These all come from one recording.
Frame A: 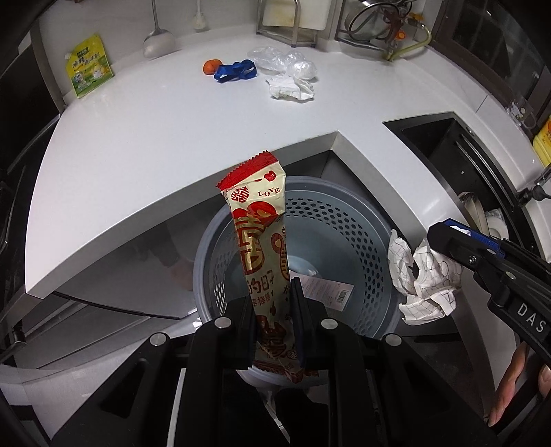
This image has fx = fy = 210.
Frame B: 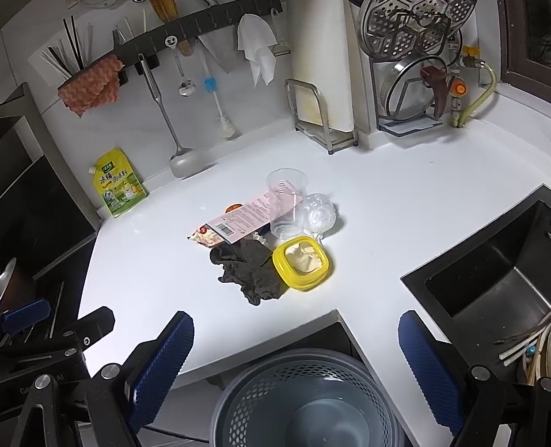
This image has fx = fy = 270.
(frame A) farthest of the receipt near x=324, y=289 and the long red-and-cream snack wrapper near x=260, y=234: the receipt
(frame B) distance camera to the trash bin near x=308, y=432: 45.6 centimeters
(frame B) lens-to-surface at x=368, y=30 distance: 37.3 centimeters
